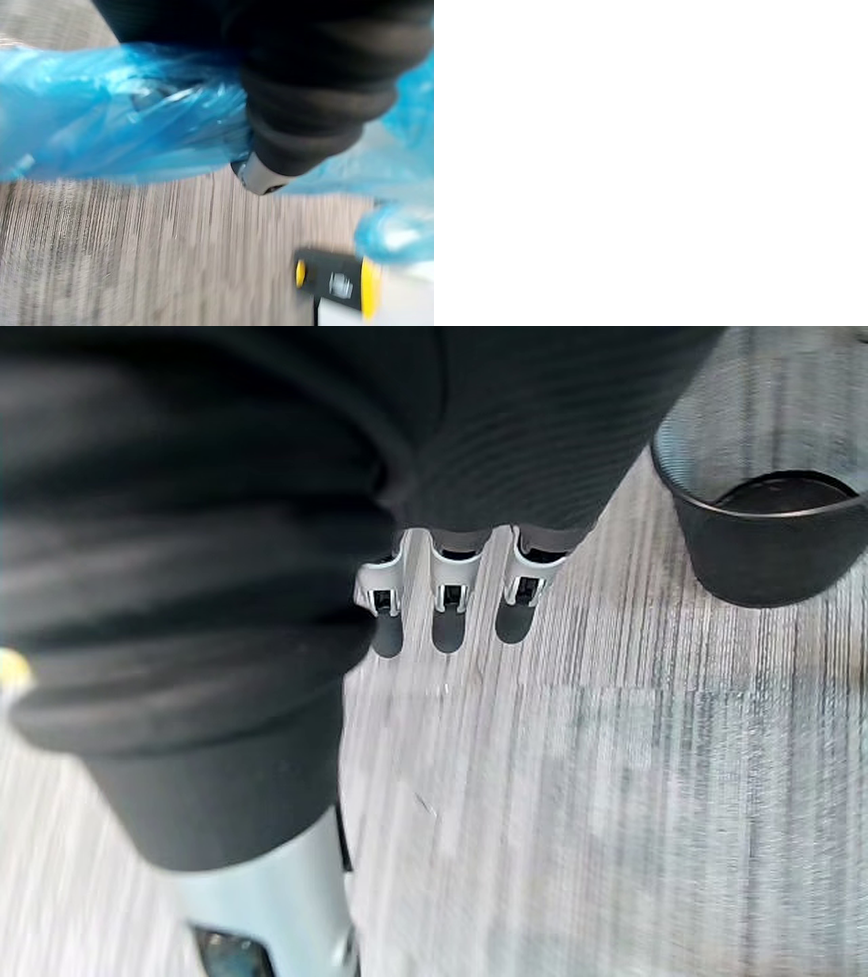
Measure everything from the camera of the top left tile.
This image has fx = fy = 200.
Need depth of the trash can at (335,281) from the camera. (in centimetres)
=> 112 centimetres.
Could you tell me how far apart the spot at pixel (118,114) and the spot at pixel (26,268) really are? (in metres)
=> 0.58 metres.
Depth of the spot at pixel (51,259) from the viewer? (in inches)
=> 19 inches.
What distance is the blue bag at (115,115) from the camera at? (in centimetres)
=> 8 centimetres.
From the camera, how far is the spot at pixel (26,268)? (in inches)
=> 17 inches.
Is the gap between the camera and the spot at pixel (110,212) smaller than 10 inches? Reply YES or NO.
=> NO.
